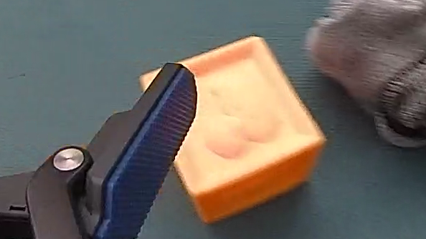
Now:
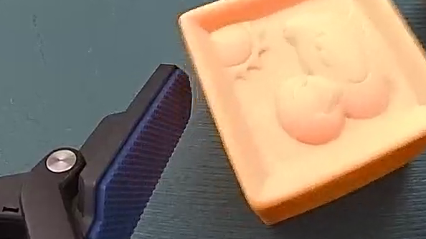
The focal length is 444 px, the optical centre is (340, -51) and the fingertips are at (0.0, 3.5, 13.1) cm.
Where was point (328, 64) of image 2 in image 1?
[237, 108]
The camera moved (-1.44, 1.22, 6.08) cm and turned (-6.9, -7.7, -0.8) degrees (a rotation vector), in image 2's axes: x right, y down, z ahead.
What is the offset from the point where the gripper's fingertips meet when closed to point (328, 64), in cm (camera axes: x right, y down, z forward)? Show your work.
Same point in image 1: (237, 108)
Lens distortion: too large to triangulate
Estimated depth ≈ 10.3 cm
Right of the camera = (x − centre x) × depth / focal length = (328 − 340) × 10.3 / 444 = -0.3 cm
Down from the camera = (y − centre y) × depth / focal length = (64 − (-51)) × 10.3 / 444 = 2.7 cm
Offset = (right, down, depth) − fingertips = (-0.3, 2.7, 10.3) − (0.0, 3.5, 13.1) = (-0.3, -0.8, -2.8) cm
Between the fingers? maybe
